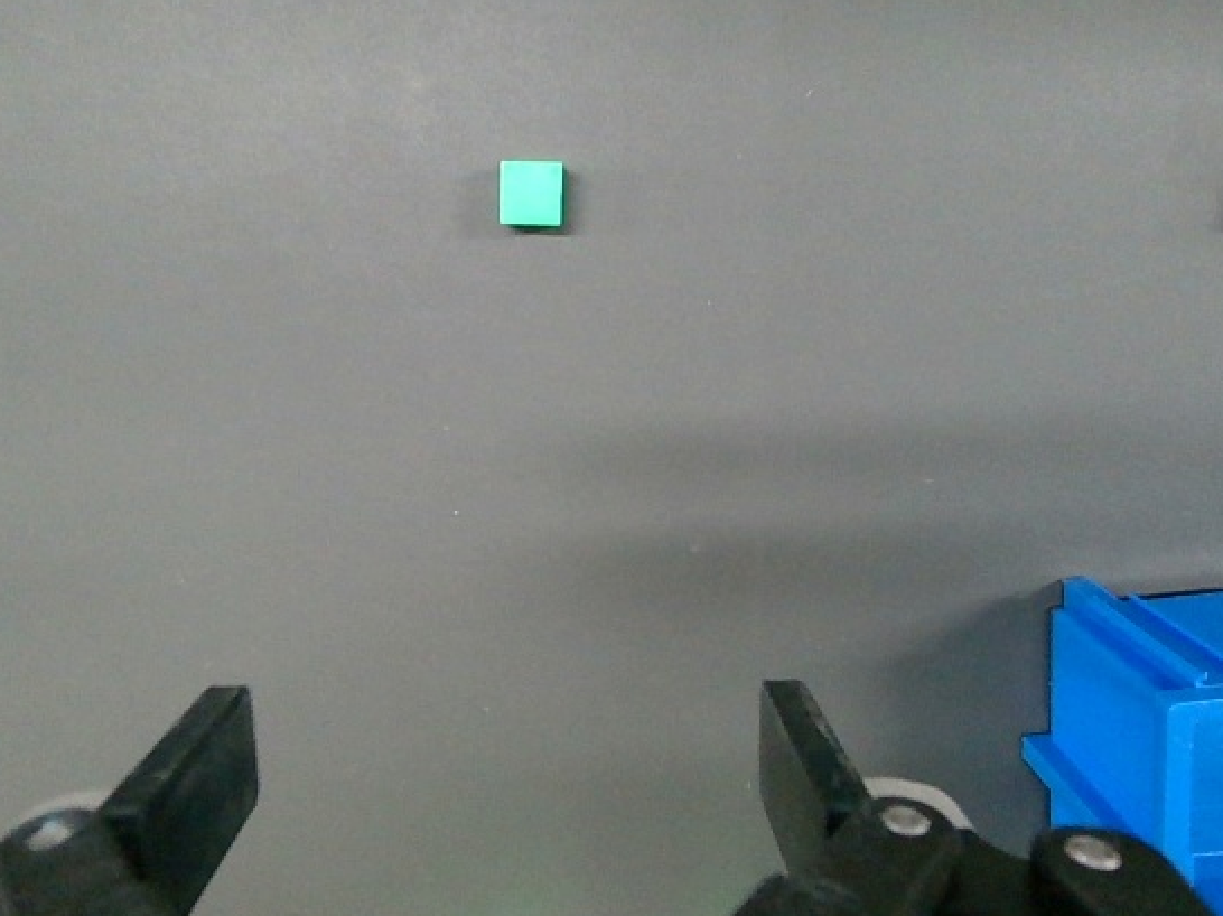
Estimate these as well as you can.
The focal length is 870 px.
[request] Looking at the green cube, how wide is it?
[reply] Approximately 3.5 cm.
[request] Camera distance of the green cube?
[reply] Approximately 49.9 cm.
